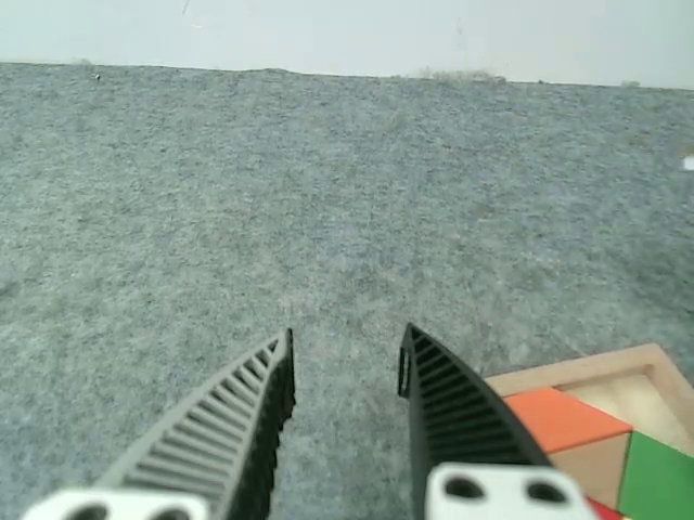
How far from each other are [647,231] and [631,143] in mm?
90

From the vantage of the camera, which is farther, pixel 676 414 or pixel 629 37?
pixel 629 37

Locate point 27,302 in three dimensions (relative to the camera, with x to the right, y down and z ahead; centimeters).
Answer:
(-14.1, 1.8, 21.8)

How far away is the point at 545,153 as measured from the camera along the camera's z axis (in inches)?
12.26

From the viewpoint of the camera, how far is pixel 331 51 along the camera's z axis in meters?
0.368

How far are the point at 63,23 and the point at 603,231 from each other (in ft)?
1.242

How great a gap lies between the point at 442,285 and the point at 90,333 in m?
0.156

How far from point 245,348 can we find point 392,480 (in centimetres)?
7.8

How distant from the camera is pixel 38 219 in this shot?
0.253 meters

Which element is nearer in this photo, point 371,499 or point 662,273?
point 371,499

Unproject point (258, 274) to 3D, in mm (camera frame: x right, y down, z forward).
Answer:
(-41, 5, 232)

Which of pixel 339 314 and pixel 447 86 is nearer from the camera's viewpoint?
pixel 339 314

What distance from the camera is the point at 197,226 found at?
0.829ft

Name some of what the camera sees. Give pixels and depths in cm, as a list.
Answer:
- counter (325, 195): 27.2 cm

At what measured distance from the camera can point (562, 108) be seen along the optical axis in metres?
0.350

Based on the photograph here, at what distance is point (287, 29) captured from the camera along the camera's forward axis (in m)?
0.355

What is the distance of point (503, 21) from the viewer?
357 mm

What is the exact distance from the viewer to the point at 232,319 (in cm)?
21.4
